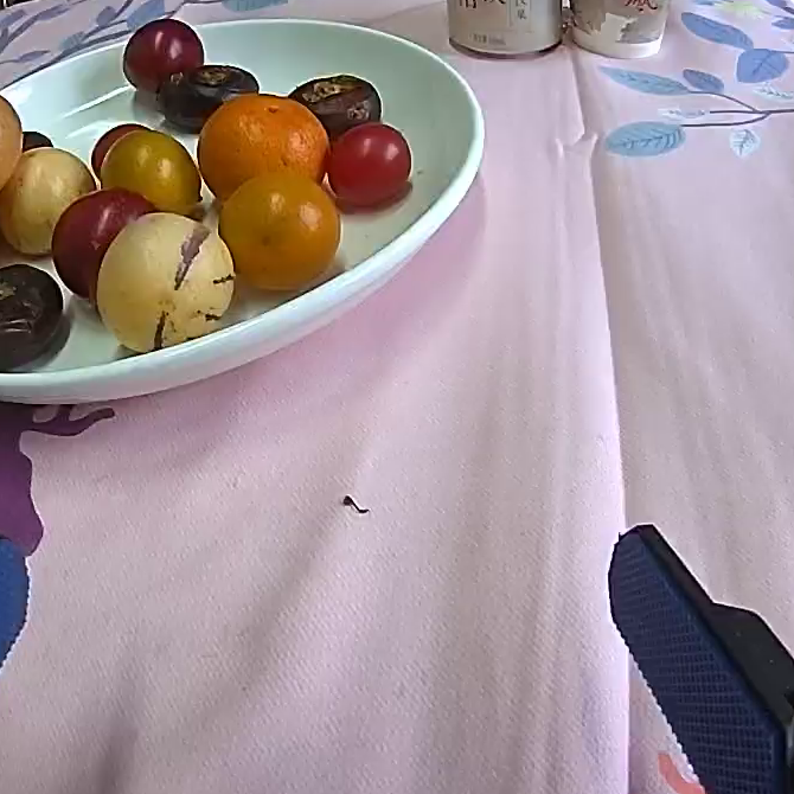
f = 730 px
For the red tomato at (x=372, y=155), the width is three centimetres.
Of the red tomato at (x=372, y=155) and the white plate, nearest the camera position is the red tomato.
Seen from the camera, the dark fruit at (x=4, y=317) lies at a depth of twenty-one centimetres.
